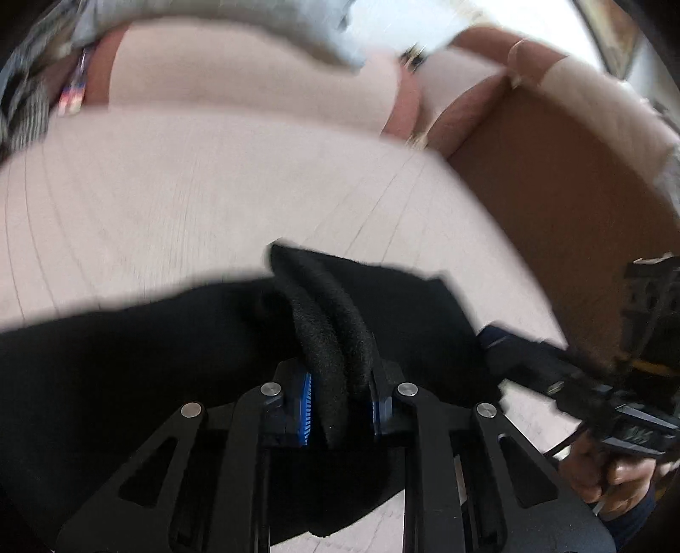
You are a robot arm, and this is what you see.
Any idea how far the spot at (208, 396) is from the spot at (484, 264), in inches? Reply in plain English. roughly 14.9 in
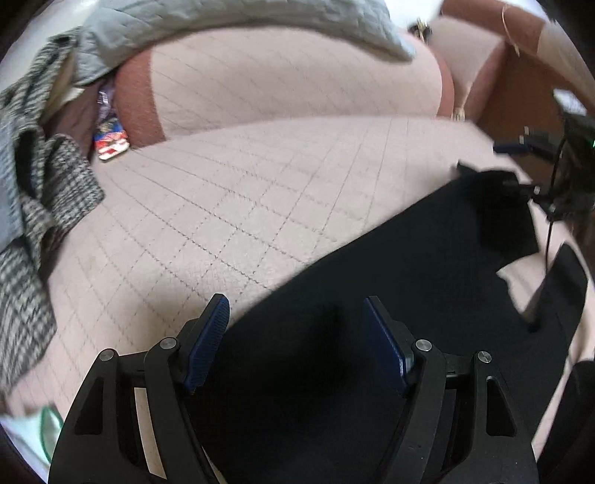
Any idea how far the spot at (187, 73) is from the spot at (320, 417), in inches? Reply in plain English. roughly 17.8 in
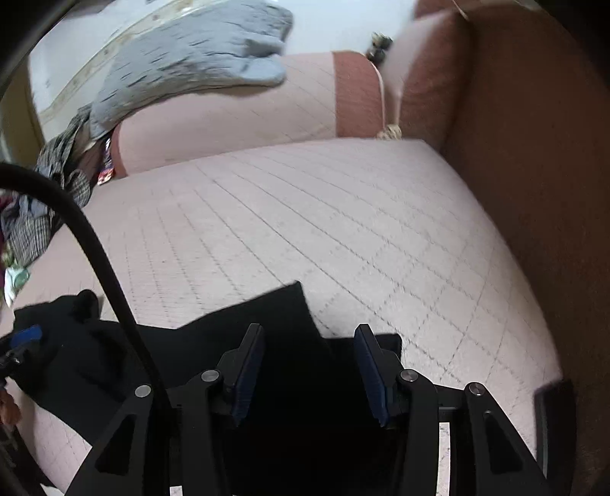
Any idea how far the spot at (223, 253) is from the spot at (332, 203), in inches? Reply in plain English. roughly 5.5 in
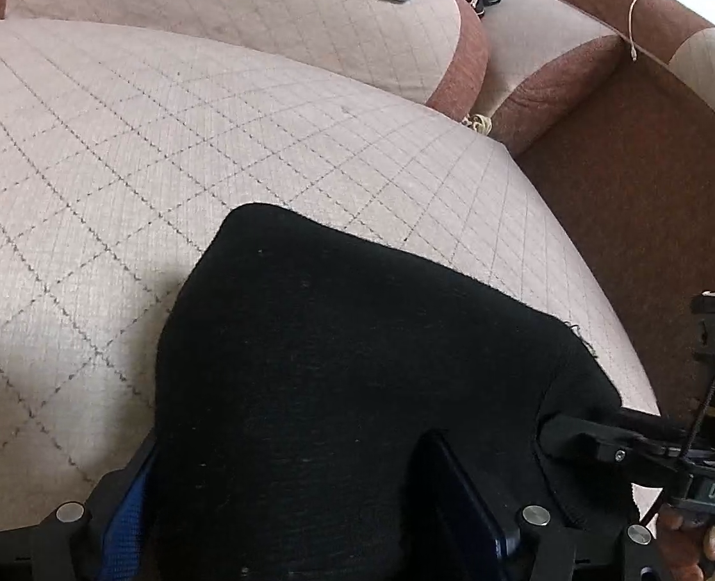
Any idea how far the spot at (275, 320) is from the spot at (556, 310), in inches? Reply in plain English. roughly 12.4 in
